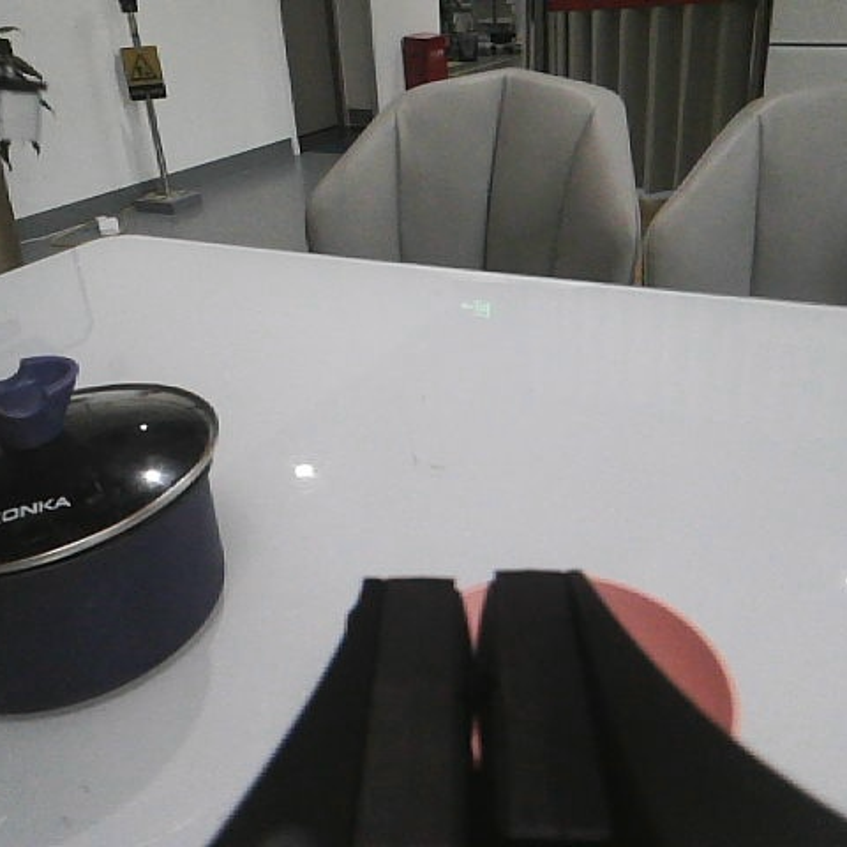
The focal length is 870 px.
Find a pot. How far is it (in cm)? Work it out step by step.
Location: (60, 563)
Edge pixels: (51, 441), (64, 704)
Span in pixels = √((64 − 51)² + (704 − 441)²) = 263 px
Physical span ≈ 12.6 cm
Depth = focal length × physical span / span in pixels = 870 × 12.6 / 263 = 41.7 cm
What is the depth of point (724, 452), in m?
0.60
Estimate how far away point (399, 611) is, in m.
0.11
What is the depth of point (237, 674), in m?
0.43
